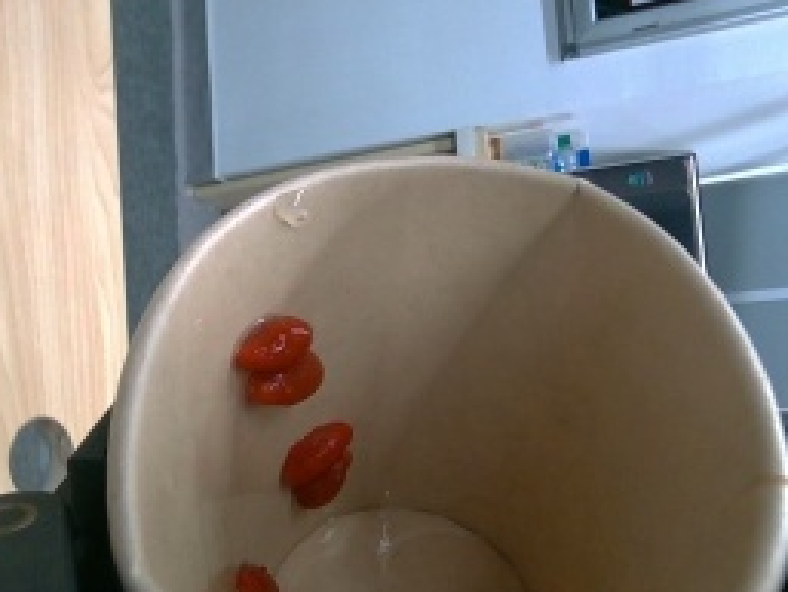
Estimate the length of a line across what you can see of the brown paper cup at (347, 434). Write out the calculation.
Real size: about 7.2 cm
Edge pixels: (111, 434), (783, 434)
Size in pixels = 783 - 111 = 672 px
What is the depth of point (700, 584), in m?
0.074
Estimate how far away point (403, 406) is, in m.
0.138
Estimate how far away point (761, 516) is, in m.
0.069
